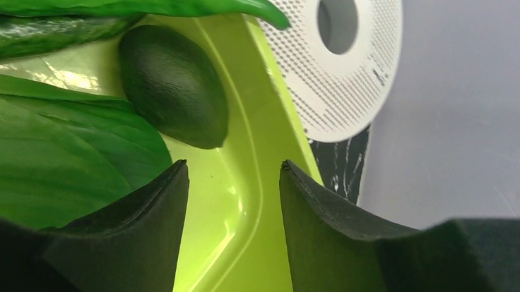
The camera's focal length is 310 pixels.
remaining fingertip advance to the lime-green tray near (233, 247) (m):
0.012
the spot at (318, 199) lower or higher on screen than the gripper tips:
lower
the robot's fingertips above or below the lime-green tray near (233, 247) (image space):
above
